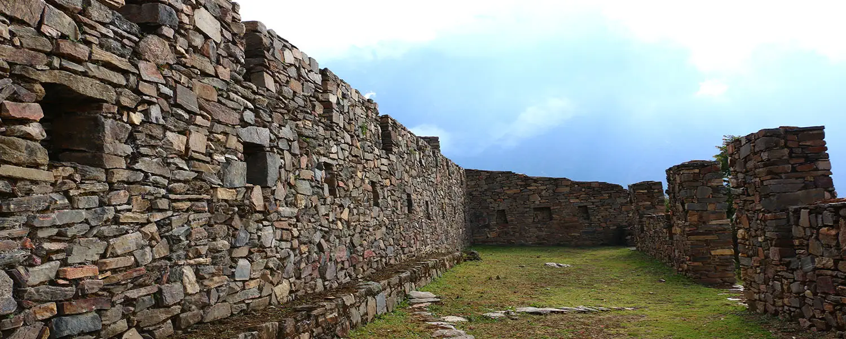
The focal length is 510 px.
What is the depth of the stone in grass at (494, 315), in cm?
725.4
